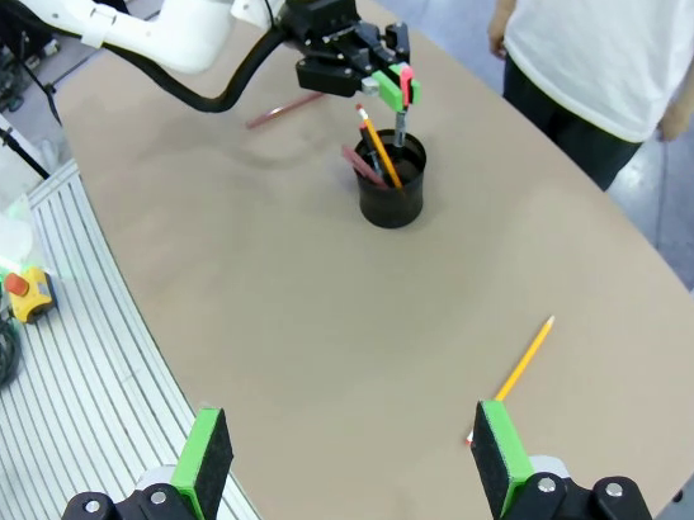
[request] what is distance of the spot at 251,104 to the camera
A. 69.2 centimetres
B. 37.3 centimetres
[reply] A. 69.2 centimetres
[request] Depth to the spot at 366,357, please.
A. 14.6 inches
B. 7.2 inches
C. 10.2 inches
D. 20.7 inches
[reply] D. 20.7 inches
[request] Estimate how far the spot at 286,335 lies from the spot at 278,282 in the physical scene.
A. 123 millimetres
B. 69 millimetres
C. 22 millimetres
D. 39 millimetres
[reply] B. 69 millimetres
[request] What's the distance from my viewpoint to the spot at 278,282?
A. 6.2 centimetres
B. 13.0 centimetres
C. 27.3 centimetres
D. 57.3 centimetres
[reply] D. 57.3 centimetres
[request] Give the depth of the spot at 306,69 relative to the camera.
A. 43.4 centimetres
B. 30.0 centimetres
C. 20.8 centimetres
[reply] A. 43.4 centimetres
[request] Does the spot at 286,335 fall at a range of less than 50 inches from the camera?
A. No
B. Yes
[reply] B. Yes
